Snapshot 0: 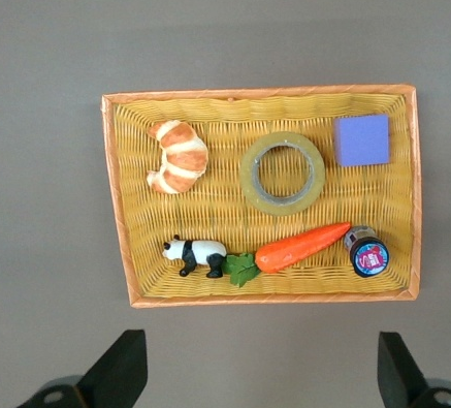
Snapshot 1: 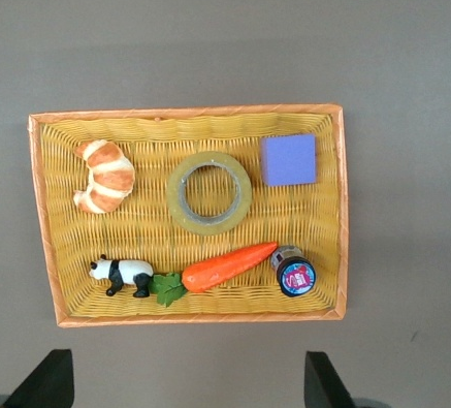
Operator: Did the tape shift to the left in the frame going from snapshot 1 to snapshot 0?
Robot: No
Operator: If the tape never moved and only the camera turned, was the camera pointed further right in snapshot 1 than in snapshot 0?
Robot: Yes
